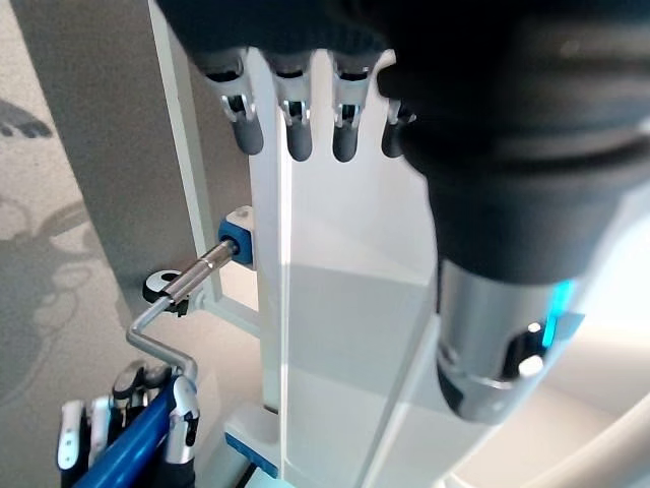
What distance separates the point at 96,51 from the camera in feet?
1.513

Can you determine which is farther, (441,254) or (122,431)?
(122,431)

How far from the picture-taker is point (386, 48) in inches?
2.83

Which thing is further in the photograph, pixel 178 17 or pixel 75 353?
pixel 75 353

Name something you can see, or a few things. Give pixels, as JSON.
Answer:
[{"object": "metal crank", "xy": [151, 313]}]

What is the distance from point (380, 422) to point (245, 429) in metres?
0.284

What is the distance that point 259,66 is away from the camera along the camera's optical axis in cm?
19.4

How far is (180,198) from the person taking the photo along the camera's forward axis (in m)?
0.649

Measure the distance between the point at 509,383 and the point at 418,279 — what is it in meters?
0.107

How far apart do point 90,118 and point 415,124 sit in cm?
59.8

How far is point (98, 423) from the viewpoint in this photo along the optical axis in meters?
0.216

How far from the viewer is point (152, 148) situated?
22.44 inches

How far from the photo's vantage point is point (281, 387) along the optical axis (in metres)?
0.321

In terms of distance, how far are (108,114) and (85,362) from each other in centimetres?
45.8

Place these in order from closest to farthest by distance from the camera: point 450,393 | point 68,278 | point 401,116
1. point 450,393
2. point 401,116
3. point 68,278

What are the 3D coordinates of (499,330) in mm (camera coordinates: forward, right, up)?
(73, 38, -16)

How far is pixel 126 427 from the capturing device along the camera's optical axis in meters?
0.226

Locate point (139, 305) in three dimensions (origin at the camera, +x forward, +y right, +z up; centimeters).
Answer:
(66.2, -39.9, -9.3)
